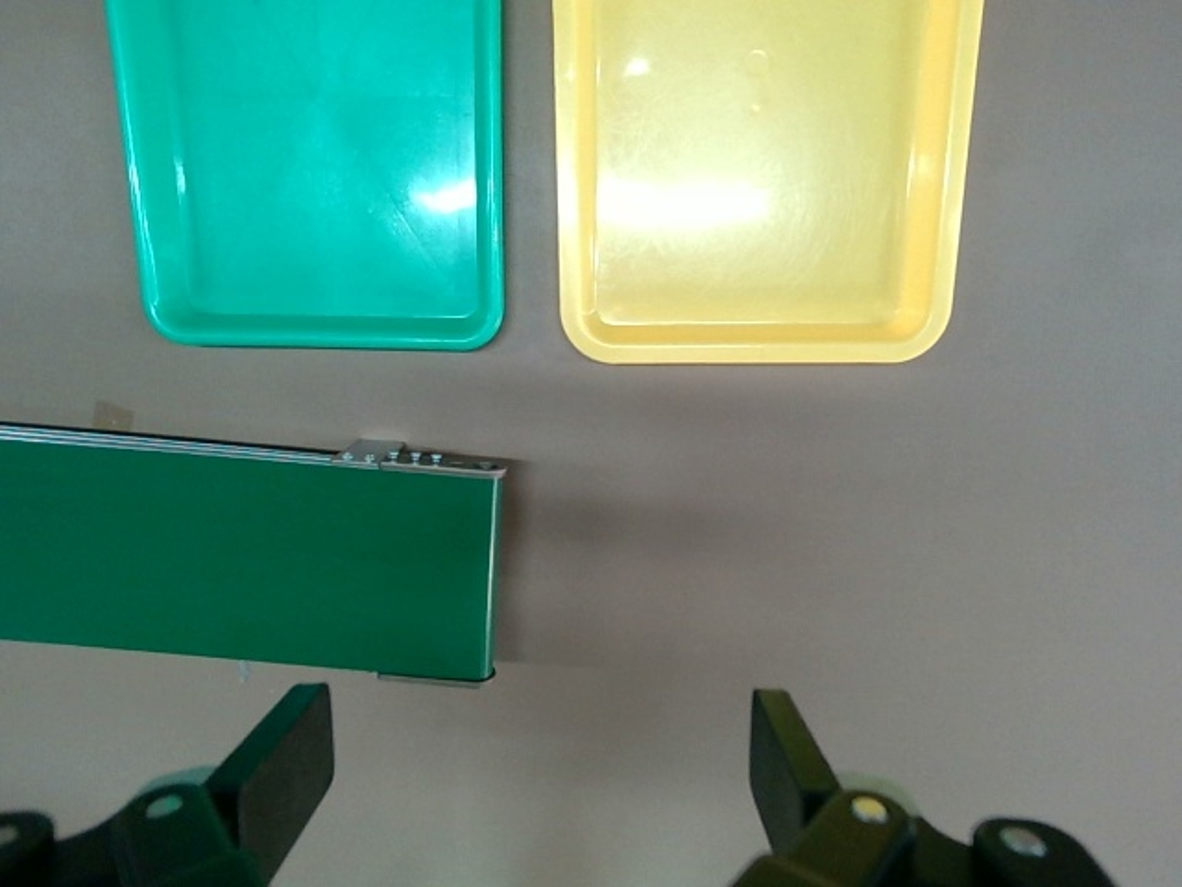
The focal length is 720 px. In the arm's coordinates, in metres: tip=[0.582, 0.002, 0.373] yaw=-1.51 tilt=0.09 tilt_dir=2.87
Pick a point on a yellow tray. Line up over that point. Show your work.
Yellow tray: at (761, 152)
Spot straight below the gripper: (590, 426)
Offset right in the image ≈ 0.118 m
Offset up in the image ≈ 0.190 m
Image right, in the arm's axes = (cos(yaw), sin(yaw)) = (cos(-1.51), sin(-1.51)) = (0.061, -0.998)
Image up, in the arm's axes = (-sin(yaw), cos(yaw)) = (0.998, 0.061)
Move = offset right · image right + offset up · image up = 0.118 · (0.061, -0.998) + 0.190 · (0.998, 0.061) = (0.197, -0.106) m
Target = tip + move = (0.582, 0.002) + (0.197, -0.106) = (0.779, -0.104) m
Length of the move = √(0.197² + (-0.106)²) = 0.224 m
Lined up to begin with (within 0.02 m)? 0.224 ≥ 0.02, so no
